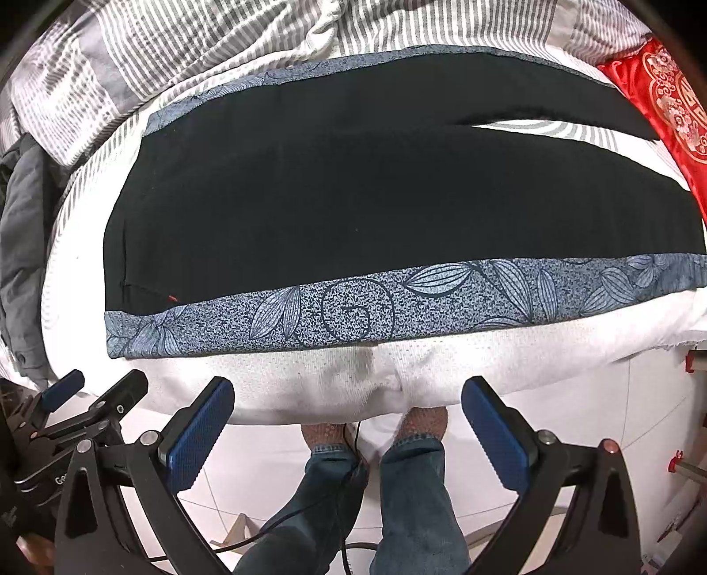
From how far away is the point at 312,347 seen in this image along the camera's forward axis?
197 millimetres

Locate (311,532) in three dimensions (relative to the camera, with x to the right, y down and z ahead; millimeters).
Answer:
(-56, 354, 304)

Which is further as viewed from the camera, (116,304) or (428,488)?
(428,488)

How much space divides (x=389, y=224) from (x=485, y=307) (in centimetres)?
8.7

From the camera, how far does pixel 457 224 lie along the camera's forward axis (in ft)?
0.571

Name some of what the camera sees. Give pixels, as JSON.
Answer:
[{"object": "red cushion", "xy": [671, 102]}, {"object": "printed band", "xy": [397, 301]}]

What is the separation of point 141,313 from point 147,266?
0.153 ft

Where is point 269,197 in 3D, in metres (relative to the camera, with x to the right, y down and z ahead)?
(-0.061, -0.080, 0.193)

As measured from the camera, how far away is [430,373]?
0.199 metres

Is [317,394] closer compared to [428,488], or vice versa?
[317,394]

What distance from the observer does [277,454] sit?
26.88 inches

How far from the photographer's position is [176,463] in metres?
0.059

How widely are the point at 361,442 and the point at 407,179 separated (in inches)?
24.47

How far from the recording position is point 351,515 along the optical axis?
401mm

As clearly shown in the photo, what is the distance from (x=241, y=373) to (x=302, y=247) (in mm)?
117

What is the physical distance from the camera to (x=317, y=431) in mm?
581

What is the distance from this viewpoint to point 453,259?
0.175 metres
